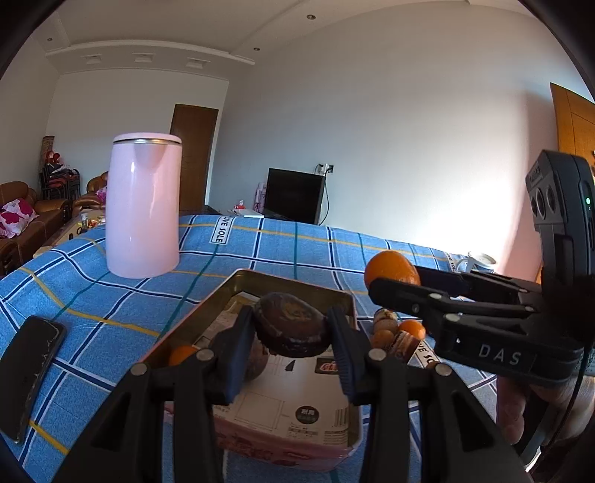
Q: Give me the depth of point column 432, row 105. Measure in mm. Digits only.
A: 1018
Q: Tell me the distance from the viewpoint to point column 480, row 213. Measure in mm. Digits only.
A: 928
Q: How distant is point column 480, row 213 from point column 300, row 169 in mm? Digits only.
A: 1630
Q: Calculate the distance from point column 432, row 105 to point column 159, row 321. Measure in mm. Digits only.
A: 1686
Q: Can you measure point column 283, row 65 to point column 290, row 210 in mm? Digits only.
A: 2031
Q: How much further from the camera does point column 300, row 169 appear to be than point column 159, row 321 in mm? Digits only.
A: 1881
